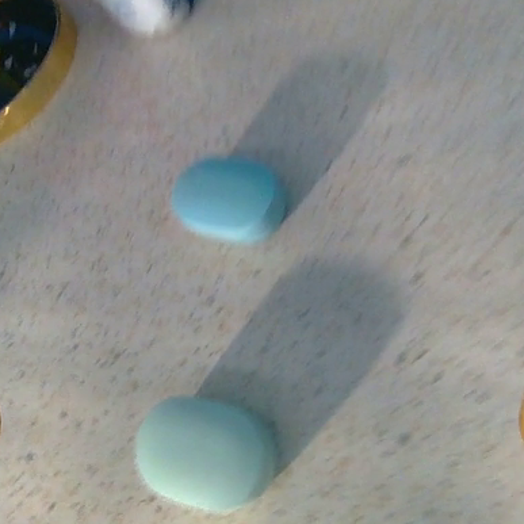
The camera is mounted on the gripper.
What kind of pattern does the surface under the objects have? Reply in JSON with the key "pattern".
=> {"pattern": "speckled"}
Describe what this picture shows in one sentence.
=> Two smooth, rounded cases, one blue and one pale green, sit on a light speckled surface casting long shadows, with part of a gold-rimmed dark object and a white object at the top edge.
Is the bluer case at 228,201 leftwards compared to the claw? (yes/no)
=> Yes
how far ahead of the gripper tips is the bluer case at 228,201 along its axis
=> 6.6 inches
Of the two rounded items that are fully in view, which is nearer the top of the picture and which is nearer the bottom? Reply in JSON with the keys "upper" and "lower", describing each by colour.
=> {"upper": "blue", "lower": "pale green"}
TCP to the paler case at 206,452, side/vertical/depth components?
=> Left by 0.8 inches, then down by 4.4 inches, then forward by 3.1 inches
